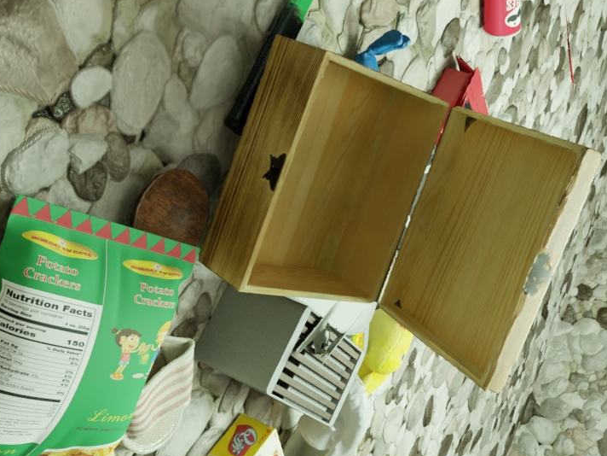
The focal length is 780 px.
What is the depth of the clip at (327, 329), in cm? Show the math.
Endpoints: (340, 302), (294, 353)
Physical span ≈ 8.6 cm
Apparent span = √((340 - 294)² + (353 - 302)²) = 69 px
Depth = focal length · physical span / apparent span = 780 · 8.6 / 69 = 97.2 cm
